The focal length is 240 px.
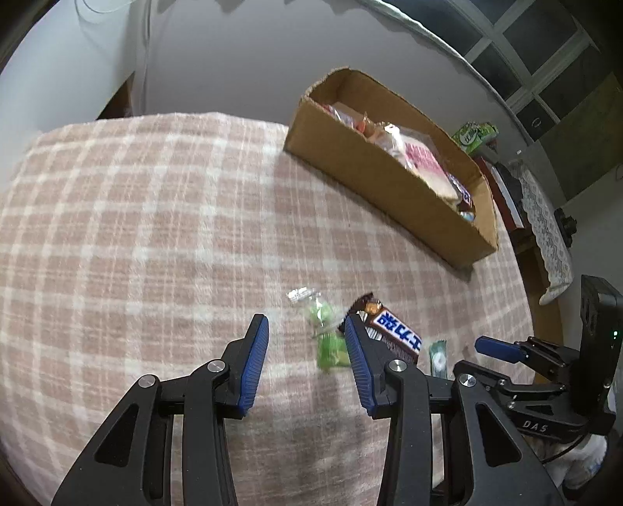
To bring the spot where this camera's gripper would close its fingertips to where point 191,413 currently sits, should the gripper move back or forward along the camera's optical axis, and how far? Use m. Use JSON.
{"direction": "back", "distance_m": 0.078}

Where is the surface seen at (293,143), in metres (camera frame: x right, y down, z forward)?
(-0.013, -0.109, 0.207)

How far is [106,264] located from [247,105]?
0.637 meters

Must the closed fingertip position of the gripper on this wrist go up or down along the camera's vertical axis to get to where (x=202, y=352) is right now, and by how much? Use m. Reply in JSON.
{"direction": "down", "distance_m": 0.024}

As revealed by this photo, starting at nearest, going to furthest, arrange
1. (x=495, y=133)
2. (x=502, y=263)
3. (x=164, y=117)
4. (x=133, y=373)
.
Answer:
(x=133, y=373) → (x=164, y=117) → (x=502, y=263) → (x=495, y=133)

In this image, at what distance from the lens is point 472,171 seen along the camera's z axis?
287 mm

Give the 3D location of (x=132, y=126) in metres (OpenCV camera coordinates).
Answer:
(-0.173, -0.131, 0.163)

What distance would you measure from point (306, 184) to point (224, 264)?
0.106 meters

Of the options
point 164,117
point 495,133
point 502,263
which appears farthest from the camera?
point 495,133

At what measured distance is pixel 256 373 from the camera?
87mm

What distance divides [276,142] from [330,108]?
0.224 feet

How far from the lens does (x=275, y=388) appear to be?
0.140m

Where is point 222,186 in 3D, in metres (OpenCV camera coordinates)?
(-0.068, -0.059, 0.180)

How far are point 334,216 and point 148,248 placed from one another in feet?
0.506

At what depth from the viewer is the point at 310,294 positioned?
0.175m

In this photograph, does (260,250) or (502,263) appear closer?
(260,250)

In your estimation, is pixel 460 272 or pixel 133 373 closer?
pixel 133 373

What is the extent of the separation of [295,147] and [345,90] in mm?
159

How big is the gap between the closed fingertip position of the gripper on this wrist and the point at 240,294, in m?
0.052

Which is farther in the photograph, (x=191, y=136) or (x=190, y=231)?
(x=191, y=136)

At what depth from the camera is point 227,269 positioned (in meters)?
0.159

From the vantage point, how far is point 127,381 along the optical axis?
0.104 metres

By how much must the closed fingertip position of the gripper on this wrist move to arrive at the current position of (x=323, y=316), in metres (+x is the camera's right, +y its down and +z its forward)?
(0.012, 0.007, 0.042)

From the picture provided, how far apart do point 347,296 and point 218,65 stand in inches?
24.93

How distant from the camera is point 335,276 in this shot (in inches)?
7.43

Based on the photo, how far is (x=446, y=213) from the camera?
0.633 ft

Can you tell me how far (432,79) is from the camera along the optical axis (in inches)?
19.90
